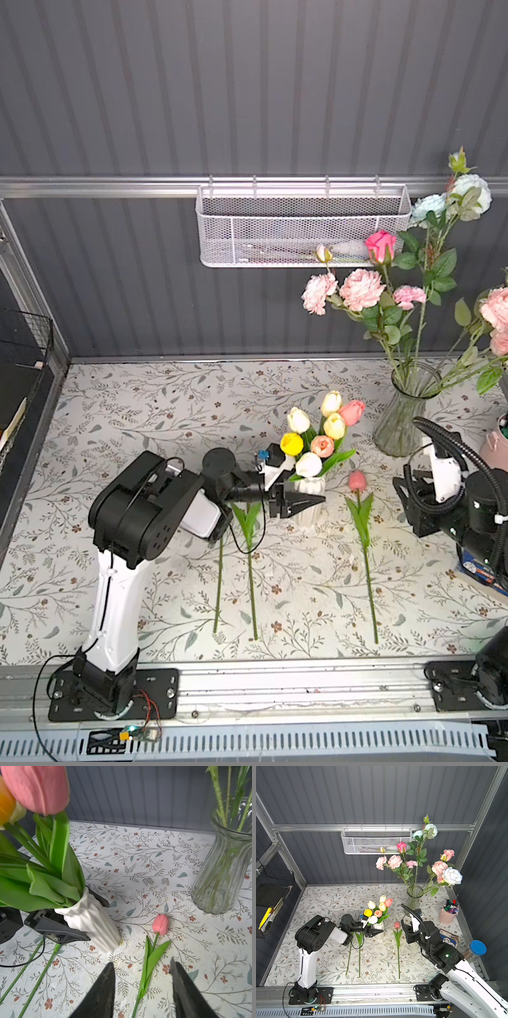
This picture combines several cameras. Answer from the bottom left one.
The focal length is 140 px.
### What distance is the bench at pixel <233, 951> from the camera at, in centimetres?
29.7 cm

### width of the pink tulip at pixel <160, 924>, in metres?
0.035 m

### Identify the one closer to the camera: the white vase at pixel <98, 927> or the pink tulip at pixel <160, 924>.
the white vase

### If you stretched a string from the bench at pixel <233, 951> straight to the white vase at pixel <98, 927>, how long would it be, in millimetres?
281 mm

